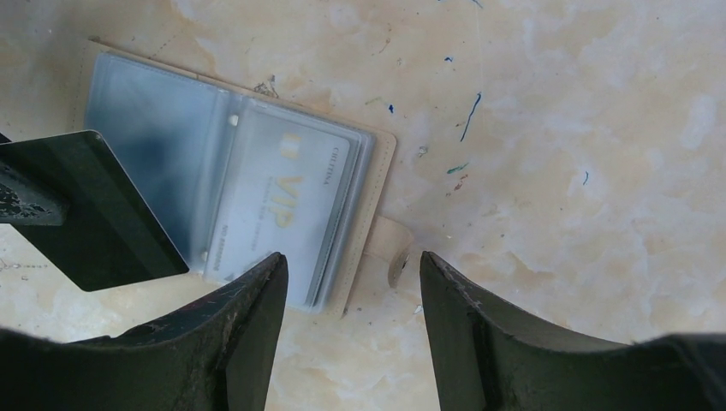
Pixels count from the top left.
How should I move, left or right, to get my gripper in line with the dark card located at (103, 214)?
left

Tell me how much farther the gripper must advance to line up with the dark card located at (103, 214). Use inches. Just the number.
0.7

Check: the pale VIP card located at (287, 197) lies to the left of the end effector?
yes

How far ahead along the tool axis is the pale VIP card located at (287, 197) from the TCP? Use inches. Just the number.
1.5

